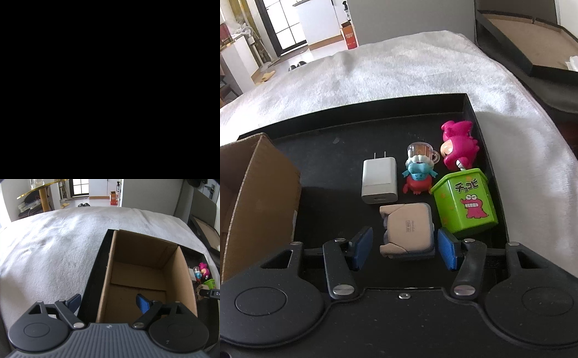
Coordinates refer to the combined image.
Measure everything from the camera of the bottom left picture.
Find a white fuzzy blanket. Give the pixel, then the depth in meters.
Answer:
(55, 245), 0.311 meters

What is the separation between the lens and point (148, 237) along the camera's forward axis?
0.612 feet

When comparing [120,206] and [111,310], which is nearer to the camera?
[111,310]

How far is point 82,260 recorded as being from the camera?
264 mm

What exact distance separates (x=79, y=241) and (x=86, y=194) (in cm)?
296.4

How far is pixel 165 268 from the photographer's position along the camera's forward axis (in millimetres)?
225

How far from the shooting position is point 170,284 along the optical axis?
0.192 meters

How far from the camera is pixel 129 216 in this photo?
18.70 inches

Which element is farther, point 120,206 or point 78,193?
point 78,193

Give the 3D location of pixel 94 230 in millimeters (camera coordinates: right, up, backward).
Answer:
(-56, 154, -372)

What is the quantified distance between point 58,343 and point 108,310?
150 mm

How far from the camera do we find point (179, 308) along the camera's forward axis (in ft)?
0.250

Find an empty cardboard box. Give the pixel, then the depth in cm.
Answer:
(138, 278), 22.5 cm

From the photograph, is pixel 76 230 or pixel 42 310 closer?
pixel 42 310

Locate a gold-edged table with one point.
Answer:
(41,194)

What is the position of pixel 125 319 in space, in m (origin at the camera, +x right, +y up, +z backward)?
(0.030, -0.091, -0.172)

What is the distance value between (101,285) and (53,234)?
12.42 inches

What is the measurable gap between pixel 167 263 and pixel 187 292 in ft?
0.344

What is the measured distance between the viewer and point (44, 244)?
32.0 cm

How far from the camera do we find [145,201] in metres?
1.179
